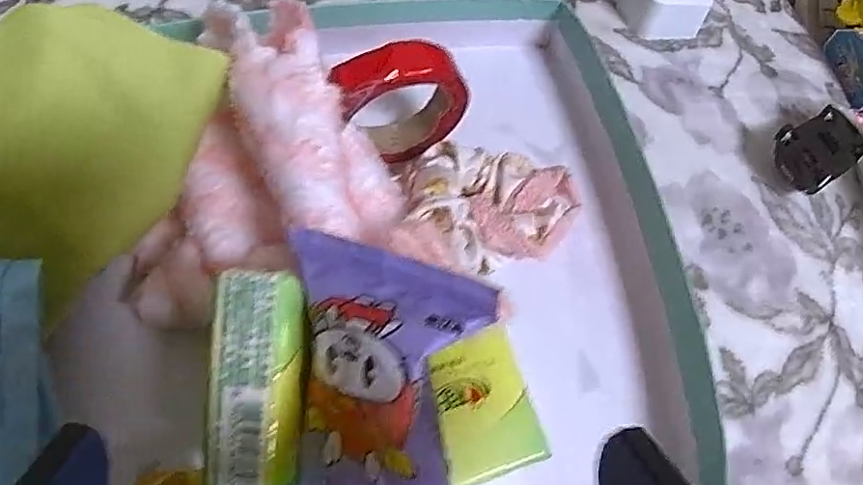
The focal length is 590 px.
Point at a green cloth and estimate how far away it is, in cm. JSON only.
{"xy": [66, 155], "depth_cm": 17.1}
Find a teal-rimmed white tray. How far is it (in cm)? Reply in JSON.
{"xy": [675, 271], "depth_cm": 19.3}
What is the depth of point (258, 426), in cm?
14.7
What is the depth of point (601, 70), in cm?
23.3
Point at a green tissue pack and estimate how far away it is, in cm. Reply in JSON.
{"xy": [254, 387], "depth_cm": 14.9}
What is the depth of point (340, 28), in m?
0.260
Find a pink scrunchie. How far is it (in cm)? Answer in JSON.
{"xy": [491, 203], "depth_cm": 20.3}
